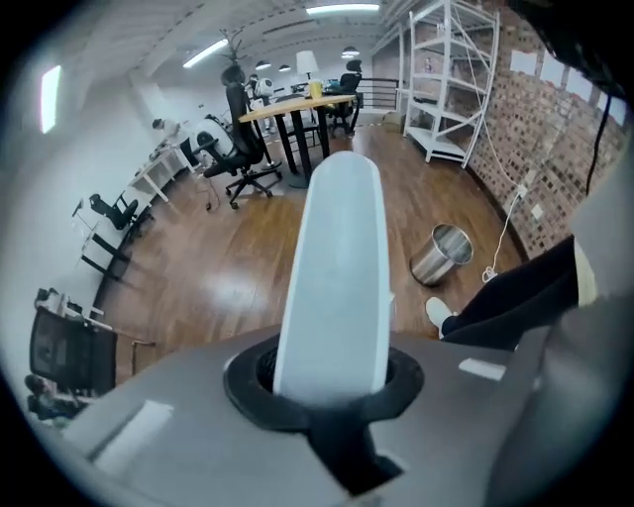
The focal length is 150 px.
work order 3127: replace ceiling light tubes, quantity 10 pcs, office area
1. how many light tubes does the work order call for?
the work order calls for 10 pcs.
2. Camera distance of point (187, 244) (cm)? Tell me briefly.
Maybe 122cm.
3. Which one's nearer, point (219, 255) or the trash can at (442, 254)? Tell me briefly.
I'd say the trash can at (442, 254).
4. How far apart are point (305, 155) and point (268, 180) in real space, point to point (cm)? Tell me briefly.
Around 62cm.
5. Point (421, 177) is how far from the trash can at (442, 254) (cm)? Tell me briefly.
Roughly 120cm.
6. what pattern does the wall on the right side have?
brick pattern
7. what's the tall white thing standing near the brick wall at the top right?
it's a white shelving rack with open shelves.
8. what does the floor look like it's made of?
it looks like it's made of wood planks.
